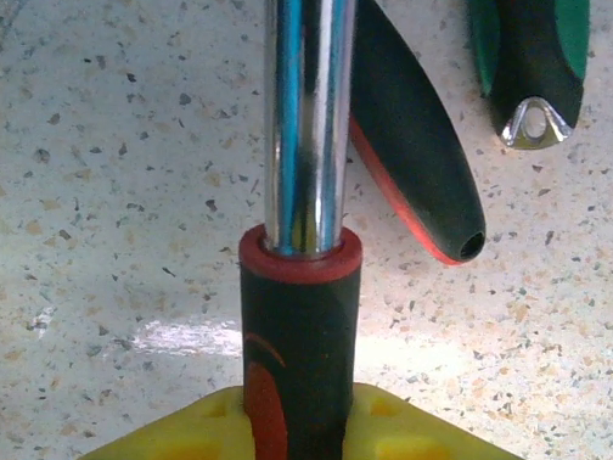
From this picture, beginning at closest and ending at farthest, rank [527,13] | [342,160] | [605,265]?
[342,160]
[527,13]
[605,265]

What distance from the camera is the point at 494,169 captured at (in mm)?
133

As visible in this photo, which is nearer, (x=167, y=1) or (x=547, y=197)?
(x=167, y=1)

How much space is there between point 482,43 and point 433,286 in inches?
2.58

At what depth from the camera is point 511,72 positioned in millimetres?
113

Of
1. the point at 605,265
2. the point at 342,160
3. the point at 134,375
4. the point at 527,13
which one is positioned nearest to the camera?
the point at 342,160

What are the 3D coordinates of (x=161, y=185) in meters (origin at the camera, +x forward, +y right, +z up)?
(0.116, -0.036, 0.011)

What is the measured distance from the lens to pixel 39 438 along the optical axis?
0.412ft

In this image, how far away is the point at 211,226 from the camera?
0.121 m

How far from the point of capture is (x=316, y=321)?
0.213ft

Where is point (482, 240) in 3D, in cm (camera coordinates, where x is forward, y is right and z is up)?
(11.9, 4.4, -0.3)

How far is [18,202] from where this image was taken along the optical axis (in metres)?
0.111

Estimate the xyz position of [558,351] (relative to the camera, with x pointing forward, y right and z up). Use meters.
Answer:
(0.152, 0.081, -0.039)

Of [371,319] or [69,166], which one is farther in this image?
[371,319]

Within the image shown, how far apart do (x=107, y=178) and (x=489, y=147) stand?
10.0 cm

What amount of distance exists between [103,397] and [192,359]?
0.026m

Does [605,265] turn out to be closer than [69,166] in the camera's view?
No

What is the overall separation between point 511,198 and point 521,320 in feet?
0.128

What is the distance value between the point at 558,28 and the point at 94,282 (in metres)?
0.125

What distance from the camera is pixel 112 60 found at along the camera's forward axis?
107 millimetres

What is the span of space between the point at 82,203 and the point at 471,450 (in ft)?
0.323

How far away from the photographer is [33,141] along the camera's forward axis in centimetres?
10.8

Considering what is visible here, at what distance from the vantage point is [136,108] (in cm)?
11.1
